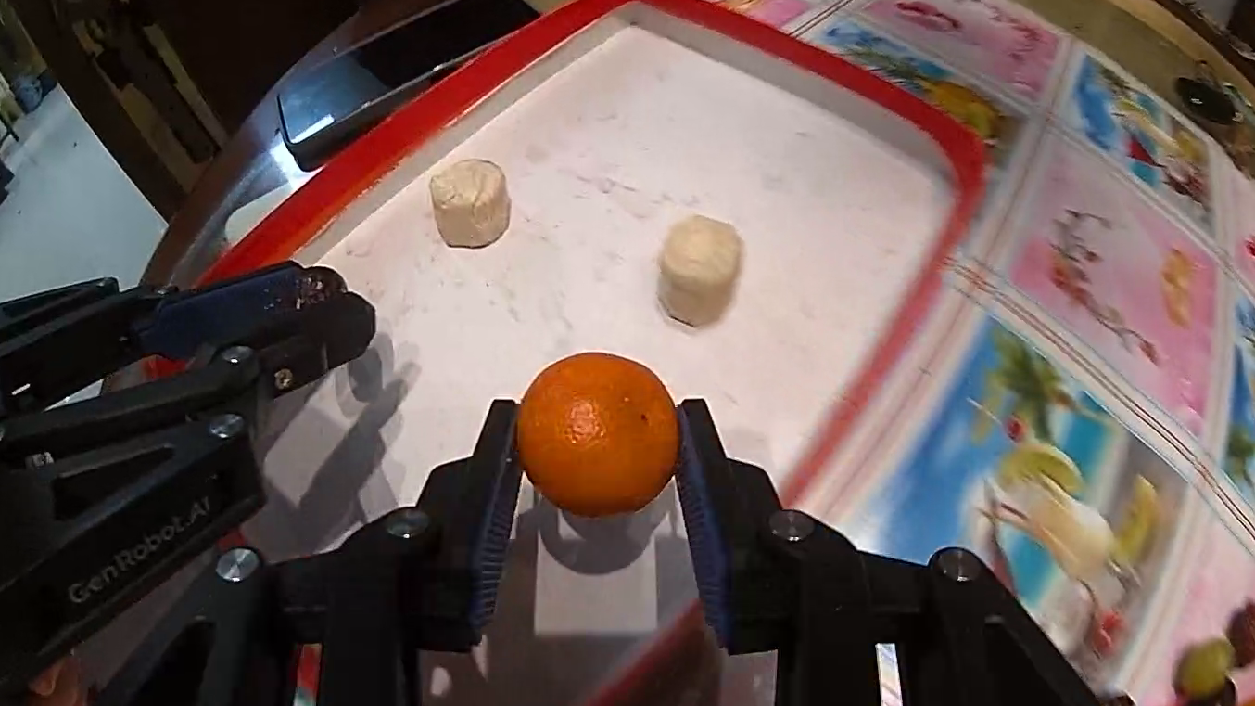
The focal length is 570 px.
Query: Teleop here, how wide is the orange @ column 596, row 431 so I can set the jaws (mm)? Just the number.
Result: 31
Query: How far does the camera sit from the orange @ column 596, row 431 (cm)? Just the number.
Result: 10.2
